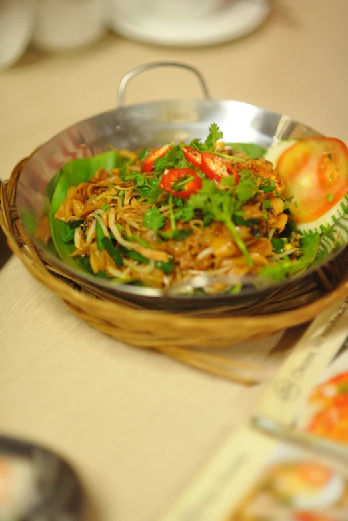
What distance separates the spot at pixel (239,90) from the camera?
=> approx. 26.3 inches
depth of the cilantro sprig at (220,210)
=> approx. 16.6 inches
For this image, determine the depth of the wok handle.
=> approx. 20.4 inches
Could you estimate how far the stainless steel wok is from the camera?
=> approx. 20.8 inches
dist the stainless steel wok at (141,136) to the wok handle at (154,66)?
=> approx. 2.0 inches
